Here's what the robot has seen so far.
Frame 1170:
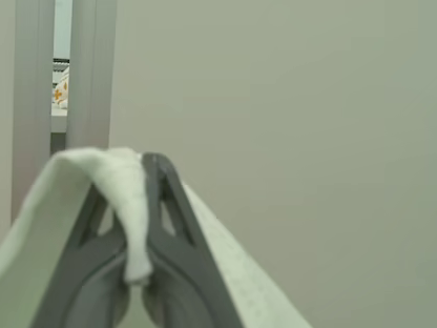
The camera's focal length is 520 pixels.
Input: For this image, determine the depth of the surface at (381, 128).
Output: roughly 60.4 cm
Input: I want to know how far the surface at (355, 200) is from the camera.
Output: roughly 59.9 cm
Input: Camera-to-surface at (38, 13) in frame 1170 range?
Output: roughly 40.0 cm
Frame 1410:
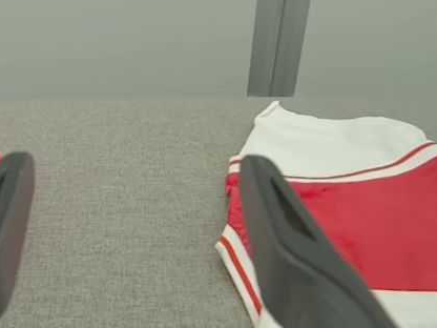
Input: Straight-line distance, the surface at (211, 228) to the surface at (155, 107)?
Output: roughly 18.6 cm
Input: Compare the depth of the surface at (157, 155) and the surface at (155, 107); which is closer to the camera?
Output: the surface at (157, 155)
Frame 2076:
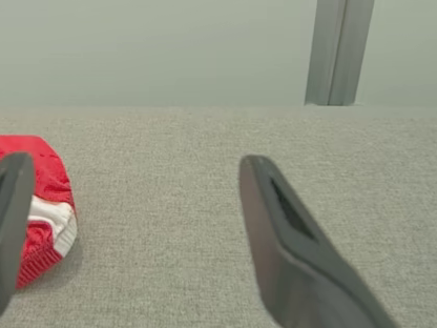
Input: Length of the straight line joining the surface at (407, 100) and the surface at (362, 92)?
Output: roughly 6.8 cm
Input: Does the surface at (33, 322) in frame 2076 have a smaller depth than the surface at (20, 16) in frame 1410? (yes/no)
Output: yes
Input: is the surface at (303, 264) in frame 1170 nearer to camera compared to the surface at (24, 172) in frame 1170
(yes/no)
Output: no
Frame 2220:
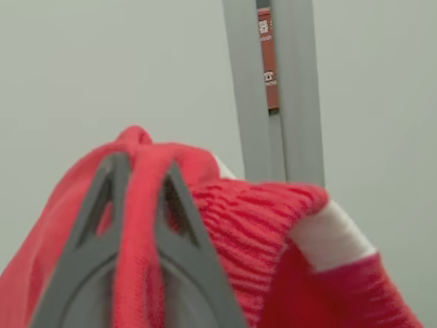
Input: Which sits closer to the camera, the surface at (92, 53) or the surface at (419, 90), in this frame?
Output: the surface at (92, 53)
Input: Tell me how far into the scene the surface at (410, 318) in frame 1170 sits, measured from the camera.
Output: roughly 66.9 cm
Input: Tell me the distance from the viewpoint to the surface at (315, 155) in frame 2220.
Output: roughly 54.1 cm
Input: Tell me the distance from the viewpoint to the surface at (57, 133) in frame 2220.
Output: roughly 46.9 cm
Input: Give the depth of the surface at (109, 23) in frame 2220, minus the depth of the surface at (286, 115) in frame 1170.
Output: -8.6 cm
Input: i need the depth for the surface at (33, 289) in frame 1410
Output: roughly 26.4 cm
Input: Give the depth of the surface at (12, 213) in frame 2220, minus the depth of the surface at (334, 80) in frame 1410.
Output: -37.5 cm
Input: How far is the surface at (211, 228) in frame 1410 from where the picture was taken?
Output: roughly 32.3 cm
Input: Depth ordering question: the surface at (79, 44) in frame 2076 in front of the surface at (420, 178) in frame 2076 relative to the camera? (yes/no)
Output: no
